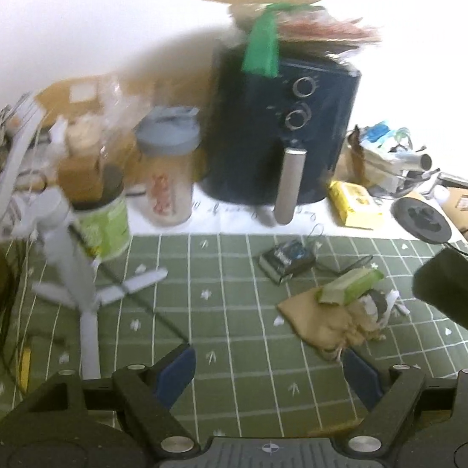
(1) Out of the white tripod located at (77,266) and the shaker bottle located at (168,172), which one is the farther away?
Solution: The shaker bottle.
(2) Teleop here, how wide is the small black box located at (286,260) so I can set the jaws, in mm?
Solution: Approximately 57 mm.
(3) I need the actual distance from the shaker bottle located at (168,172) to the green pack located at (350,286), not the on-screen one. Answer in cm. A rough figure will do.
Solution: Approximately 30 cm.
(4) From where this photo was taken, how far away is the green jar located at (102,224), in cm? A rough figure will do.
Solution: Approximately 39 cm.
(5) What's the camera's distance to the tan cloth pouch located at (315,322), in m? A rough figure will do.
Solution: Approximately 0.43 m.
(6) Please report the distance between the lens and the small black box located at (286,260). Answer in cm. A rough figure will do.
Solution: Approximately 47 cm.
